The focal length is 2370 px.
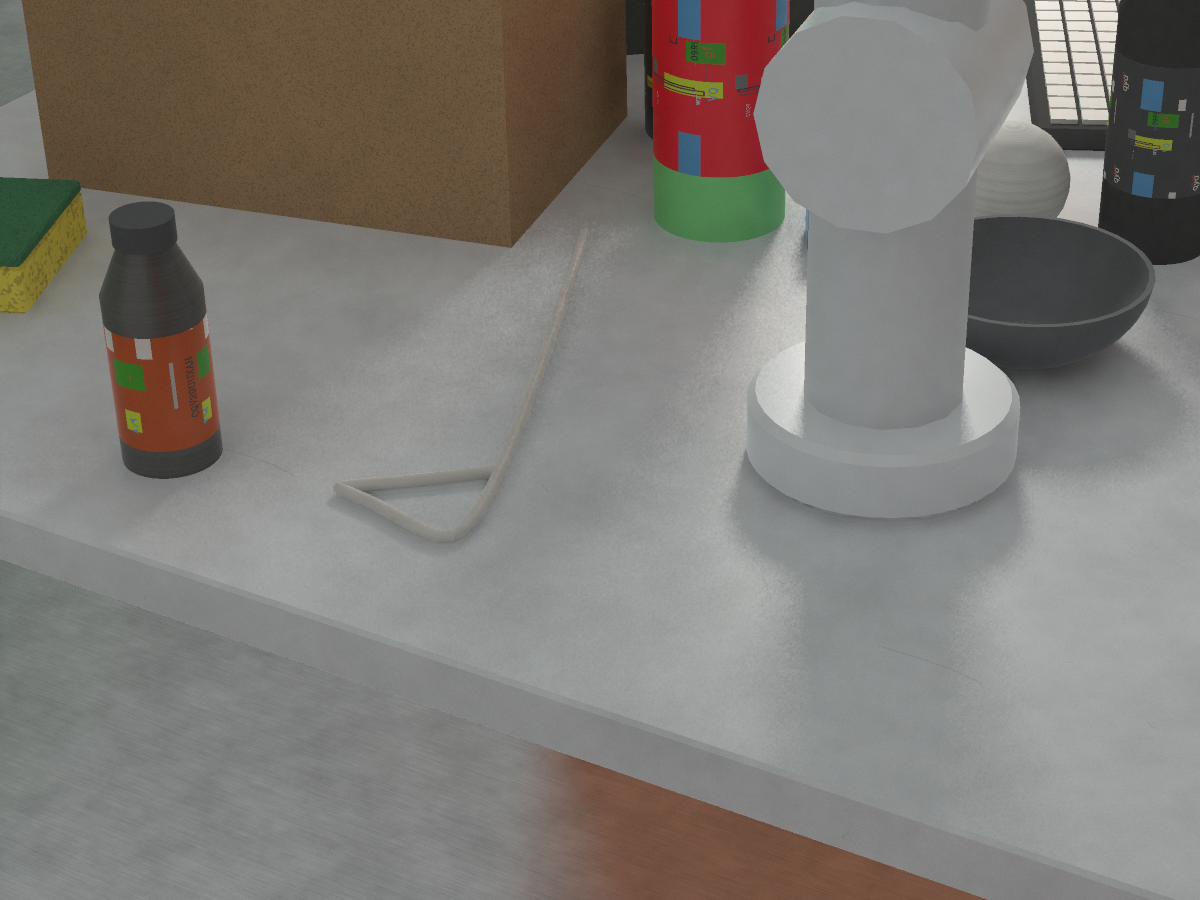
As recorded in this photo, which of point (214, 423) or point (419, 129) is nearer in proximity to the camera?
point (214, 423)

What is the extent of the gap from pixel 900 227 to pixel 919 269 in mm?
38

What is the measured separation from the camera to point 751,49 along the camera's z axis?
1.29m

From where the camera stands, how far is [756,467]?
1118mm

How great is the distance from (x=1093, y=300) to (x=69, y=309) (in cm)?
54.9

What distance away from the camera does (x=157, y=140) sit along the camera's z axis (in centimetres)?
138.9

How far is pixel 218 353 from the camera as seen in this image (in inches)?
48.84

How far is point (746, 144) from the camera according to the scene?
1.31 m

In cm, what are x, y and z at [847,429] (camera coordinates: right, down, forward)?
(11.4, -0.9, 109.0)

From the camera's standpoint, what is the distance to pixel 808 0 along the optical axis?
1595 millimetres

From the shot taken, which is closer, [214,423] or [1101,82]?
[214,423]

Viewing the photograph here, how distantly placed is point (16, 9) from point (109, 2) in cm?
292.4

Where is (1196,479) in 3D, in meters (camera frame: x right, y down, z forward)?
(0.280, 0.014, 1.113)

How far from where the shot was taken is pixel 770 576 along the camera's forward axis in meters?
1.05

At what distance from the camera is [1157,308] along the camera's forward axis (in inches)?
49.70

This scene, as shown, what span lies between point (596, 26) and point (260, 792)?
1.07 metres

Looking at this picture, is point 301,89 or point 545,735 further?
point 301,89
